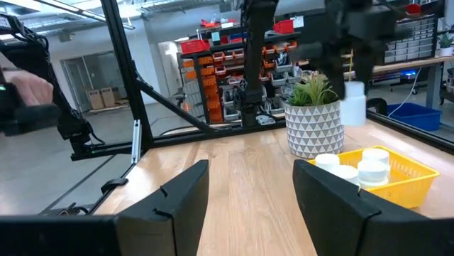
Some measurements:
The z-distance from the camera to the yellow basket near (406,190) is 309 millimetres.
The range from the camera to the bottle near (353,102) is 385 millimetres.
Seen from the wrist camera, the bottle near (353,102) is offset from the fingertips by 199 millimetres right.
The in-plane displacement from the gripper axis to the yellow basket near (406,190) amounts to 230 millimetres right and 132 millimetres down.
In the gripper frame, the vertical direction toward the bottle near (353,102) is down.
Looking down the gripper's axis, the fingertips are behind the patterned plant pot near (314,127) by 375 millimetres.
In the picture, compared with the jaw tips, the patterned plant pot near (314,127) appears higher.
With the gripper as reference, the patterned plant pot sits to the right.
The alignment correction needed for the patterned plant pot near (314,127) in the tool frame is 175 millimetres right and 118 millimetres down.
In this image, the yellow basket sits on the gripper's right.
